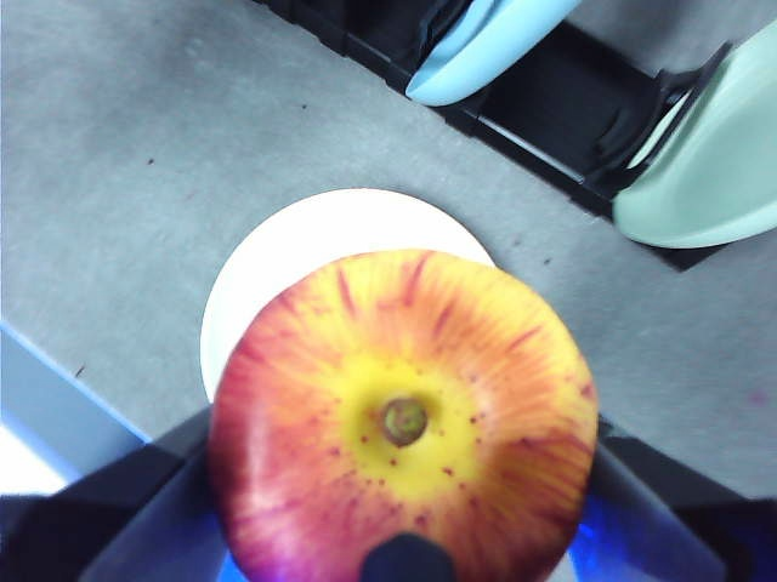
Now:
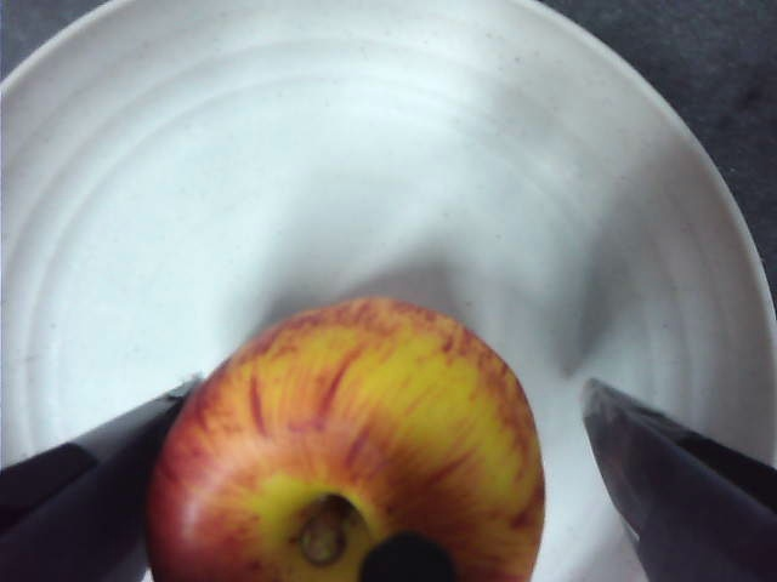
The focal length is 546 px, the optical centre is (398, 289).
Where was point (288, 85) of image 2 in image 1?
[355, 227]
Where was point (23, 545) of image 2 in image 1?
on the gripper
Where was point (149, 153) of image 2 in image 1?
[305, 246]
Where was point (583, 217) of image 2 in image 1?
hidden
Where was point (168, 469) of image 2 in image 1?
on the gripper
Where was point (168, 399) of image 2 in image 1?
on the gripper
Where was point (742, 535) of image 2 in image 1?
on the gripper
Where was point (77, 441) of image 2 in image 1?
on the gripper
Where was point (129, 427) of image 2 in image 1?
on the gripper
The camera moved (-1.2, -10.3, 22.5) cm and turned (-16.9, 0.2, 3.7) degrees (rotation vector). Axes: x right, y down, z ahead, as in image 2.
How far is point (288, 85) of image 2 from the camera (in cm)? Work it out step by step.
Same point in image 1: (355, 227)
Lens distortion: small
Corrected for the turn = (355, 227) rotated by (16.9, -0.2, -3.7) degrees = (340, 56)
Parallax in x = 340 − 288 = 52 px
Pixels from centre = 340 − 398 = -58 px
Depth = (focal length × move right − pixels from centre × move ahead) / parallax = (546 × (-1.2) − (-58) × 22.5) / 52 = (-655.2 − (-1305)) / 52 = 649.8 / 52 = 12.5 cm
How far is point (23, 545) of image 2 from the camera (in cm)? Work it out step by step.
Same point in image 1: it moves with the camera, so can't triangulate
Depth by eye ≈ 7.4 cm
